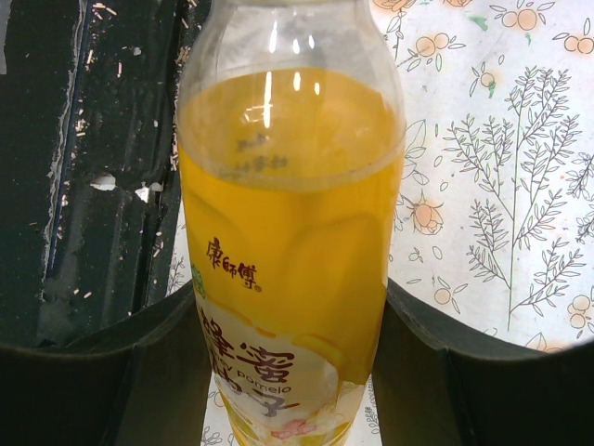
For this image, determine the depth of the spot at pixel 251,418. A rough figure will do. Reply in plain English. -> Depth: 11 centimetres.
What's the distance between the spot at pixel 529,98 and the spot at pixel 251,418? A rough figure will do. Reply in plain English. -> Roughly 23 centimetres.
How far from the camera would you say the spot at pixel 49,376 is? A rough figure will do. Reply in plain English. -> 4 centimetres, roughly.
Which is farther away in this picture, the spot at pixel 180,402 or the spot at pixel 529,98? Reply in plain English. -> The spot at pixel 529,98 is further away.
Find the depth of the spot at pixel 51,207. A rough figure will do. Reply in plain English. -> About 24 centimetres from the camera.
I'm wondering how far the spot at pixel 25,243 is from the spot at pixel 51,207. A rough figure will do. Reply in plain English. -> Estimated: 3 centimetres.
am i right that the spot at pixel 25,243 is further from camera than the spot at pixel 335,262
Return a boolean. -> true
